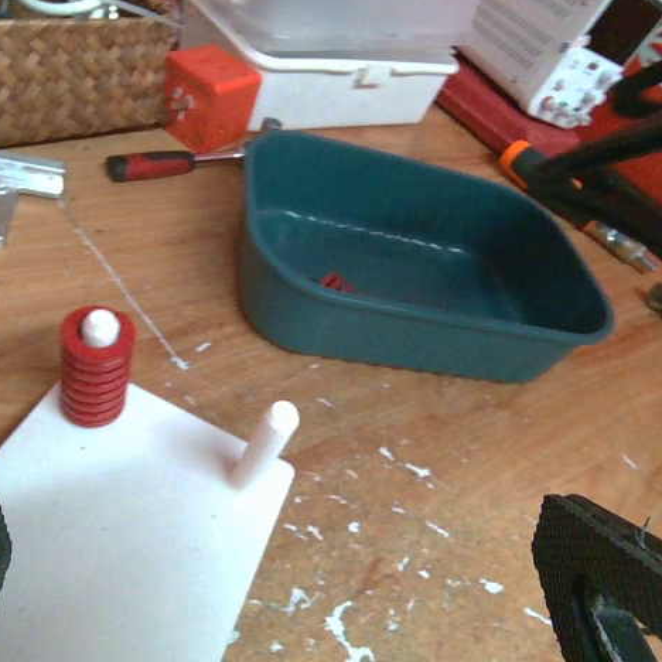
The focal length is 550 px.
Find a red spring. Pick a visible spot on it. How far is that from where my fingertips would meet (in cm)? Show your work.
Where the fingertips would meet: at (269, 523), depth: about 9.5 cm
Red spring: at (96, 369), depth: about 21.6 cm
Forward = object depth - fingertip depth = 21.6 - 9.5 = 12.1 cm
Right of the fingertips: about -6.7 cm
Down from the fingertips: about -1.8 cm
Total distance = sqrt(forward^2 + right^2 + down^2) = sqrt(12.1^2 + (-6.7)^2 + (-1.8)^2) = 13.9 cm
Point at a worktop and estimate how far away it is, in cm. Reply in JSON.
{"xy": [440, 451], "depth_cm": 31.8}
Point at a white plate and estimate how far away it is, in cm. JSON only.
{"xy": [116, 550], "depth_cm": 21.8}
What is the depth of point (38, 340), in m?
0.289
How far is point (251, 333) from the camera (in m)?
0.336
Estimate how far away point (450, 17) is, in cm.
52.5
